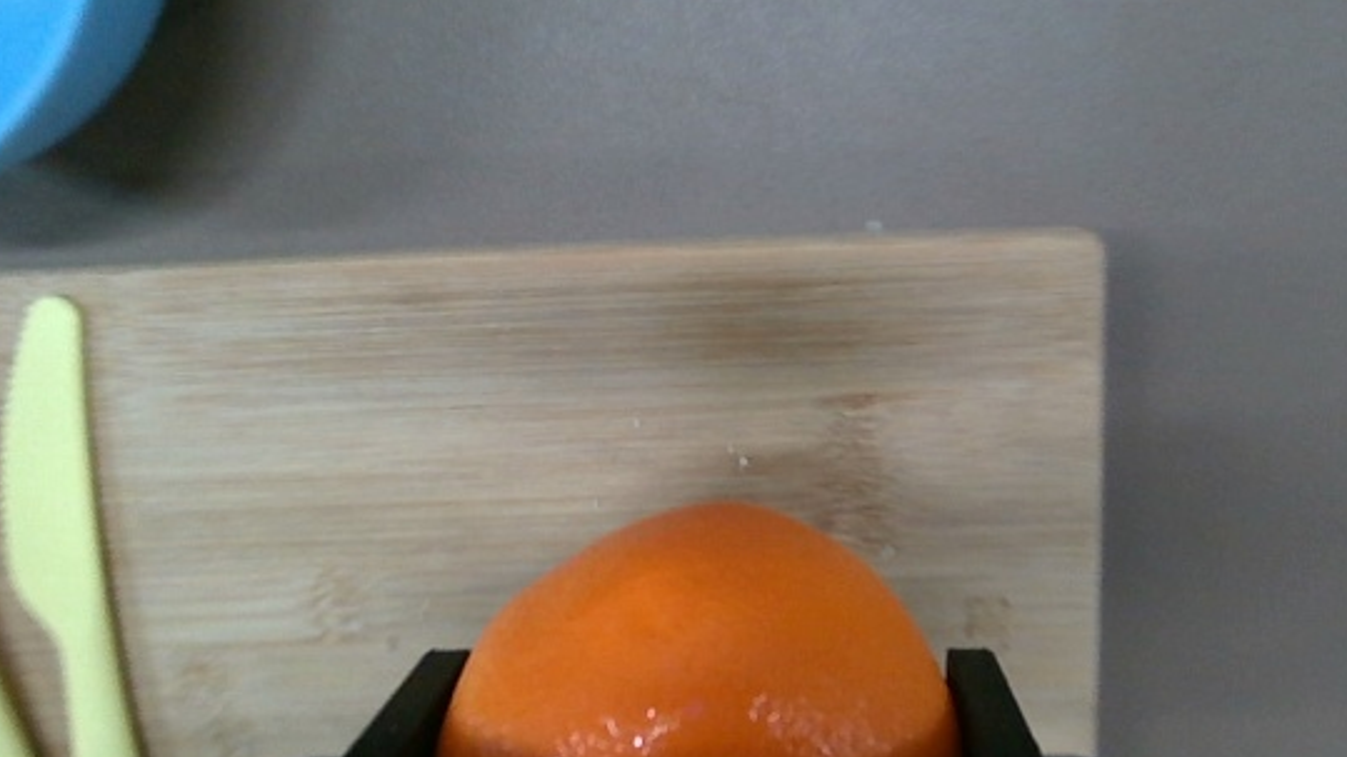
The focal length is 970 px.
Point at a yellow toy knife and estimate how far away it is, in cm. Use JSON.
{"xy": [51, 533], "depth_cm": 22.1}
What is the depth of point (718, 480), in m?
0.22
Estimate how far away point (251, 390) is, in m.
0.22
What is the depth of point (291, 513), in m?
0.22
